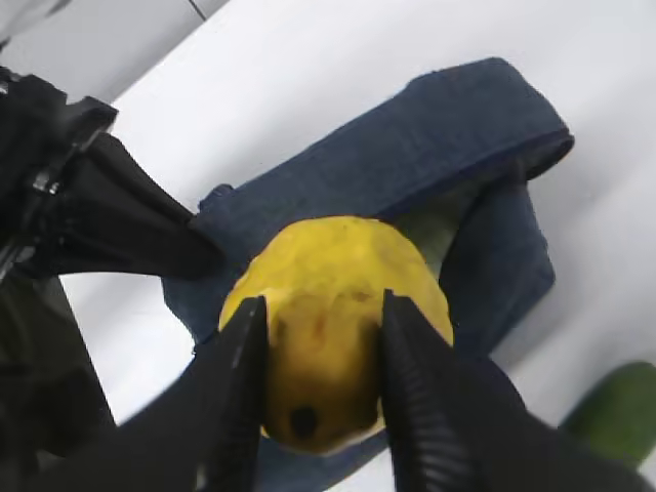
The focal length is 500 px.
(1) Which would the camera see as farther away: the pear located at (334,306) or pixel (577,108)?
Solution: pixel (577,108)
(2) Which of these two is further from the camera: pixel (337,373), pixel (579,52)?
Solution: pixel (579,52)
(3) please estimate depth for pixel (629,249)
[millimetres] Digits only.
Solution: 363
